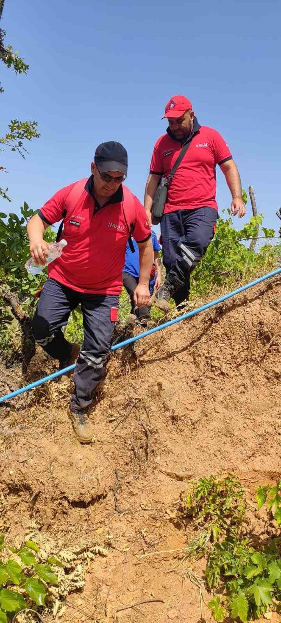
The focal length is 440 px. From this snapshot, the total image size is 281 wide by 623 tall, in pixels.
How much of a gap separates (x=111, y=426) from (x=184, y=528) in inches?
38.8

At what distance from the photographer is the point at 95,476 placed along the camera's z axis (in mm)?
3295

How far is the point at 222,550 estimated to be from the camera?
261 centimetres

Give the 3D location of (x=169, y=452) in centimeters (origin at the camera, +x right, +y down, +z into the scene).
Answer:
(22, 107, 332)

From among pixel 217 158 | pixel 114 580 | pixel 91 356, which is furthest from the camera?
pixel 217 158

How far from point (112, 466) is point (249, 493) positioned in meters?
1.04

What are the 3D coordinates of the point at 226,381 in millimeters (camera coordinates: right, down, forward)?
(675, 555, 3438)

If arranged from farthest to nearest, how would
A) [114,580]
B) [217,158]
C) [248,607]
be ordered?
[217,158], [114,580], [248,607]

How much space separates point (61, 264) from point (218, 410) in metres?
1.67

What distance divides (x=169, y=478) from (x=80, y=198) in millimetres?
2180

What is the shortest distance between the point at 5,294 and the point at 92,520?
88.2 inches

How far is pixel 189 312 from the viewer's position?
388cm

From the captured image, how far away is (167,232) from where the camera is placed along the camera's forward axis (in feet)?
14.0

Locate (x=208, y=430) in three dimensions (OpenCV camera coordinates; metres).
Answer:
(0.52, 0.91, 3.33)

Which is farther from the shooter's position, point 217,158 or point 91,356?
point 217,158

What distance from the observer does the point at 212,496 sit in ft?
9.36

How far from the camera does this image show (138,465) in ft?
10.9

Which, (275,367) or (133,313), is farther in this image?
(133,313)

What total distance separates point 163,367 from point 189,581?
158cm

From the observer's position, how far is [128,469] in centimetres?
335

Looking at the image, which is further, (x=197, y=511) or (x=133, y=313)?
(x=133, y=313)

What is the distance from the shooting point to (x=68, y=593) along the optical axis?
2.81 meters

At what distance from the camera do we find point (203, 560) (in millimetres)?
2689
